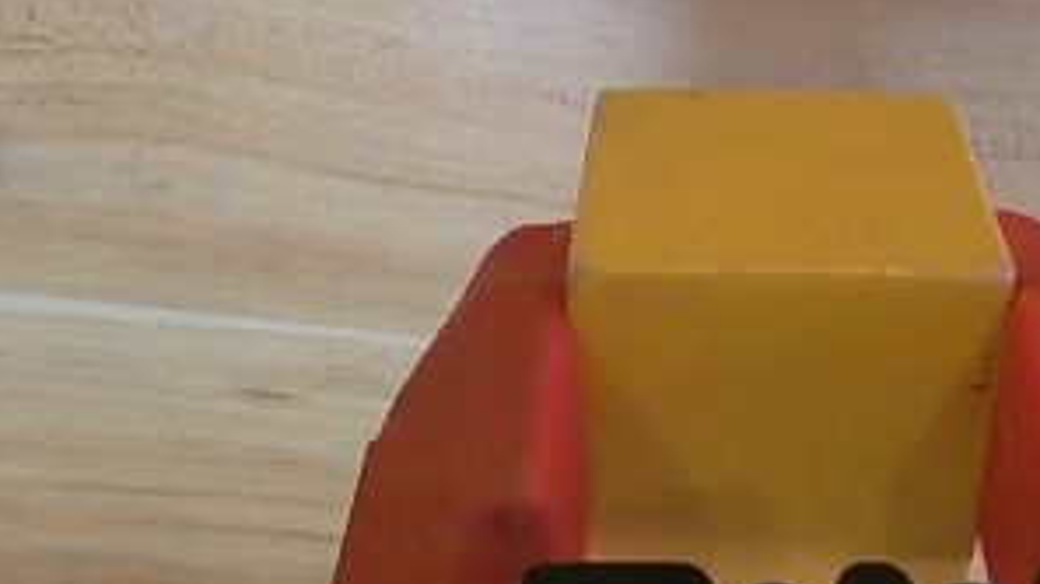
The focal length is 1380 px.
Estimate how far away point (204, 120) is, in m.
0.210
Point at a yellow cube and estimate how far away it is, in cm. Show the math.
Position in the image: (793, 274)
Edges: (583, 346), (999, 346)
Size in the image = 999 - 583 = 416 px
Actual size ~ 3.8 cm
Distance from the camera = focal length * actual size / size in the image = 1380 * 3.8 / 416 = 12.6 cm
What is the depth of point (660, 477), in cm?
13.5
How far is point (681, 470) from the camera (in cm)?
13.4
